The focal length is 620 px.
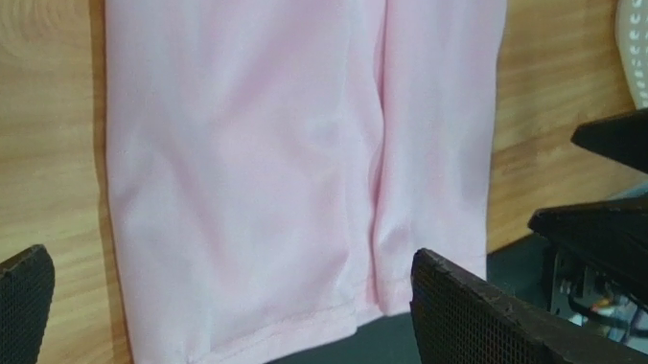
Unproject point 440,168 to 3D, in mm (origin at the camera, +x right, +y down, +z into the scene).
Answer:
(65, -8, 374)

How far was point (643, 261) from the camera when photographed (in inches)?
11.90

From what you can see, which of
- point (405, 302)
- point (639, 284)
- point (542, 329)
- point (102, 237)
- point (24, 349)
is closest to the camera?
point (542, 329)

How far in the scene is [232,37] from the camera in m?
0.253

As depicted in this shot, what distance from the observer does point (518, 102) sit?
419 millimetres

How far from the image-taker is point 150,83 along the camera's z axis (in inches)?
9.07

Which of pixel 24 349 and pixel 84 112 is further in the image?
pixel 84 112

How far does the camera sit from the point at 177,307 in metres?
0.250

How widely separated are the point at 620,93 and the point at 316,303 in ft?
1.118

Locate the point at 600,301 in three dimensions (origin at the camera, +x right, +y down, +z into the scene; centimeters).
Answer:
(21.4, 9.4, 52.4)

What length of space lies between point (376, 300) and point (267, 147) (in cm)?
11.9

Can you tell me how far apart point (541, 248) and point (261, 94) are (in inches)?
11.41

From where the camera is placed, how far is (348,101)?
1.013 feet

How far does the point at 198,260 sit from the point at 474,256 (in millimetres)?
209

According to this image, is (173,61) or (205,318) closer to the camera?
(173,61)

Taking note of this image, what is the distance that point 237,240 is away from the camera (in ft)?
0.907

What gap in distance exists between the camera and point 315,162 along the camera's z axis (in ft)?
0.990

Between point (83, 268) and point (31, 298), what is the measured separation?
10.7cm

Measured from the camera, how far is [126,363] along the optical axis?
24.7 centimetres

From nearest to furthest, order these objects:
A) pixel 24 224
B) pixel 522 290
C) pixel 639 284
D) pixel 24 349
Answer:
pixel 24 349
pixel 24 224
pixel 639 284
pixel 522 290

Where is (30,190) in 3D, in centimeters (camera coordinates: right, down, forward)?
(-10.2, 0.3, 20.5)

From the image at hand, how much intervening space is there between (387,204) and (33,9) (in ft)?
0.690

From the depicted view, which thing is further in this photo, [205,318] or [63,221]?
[205,318]
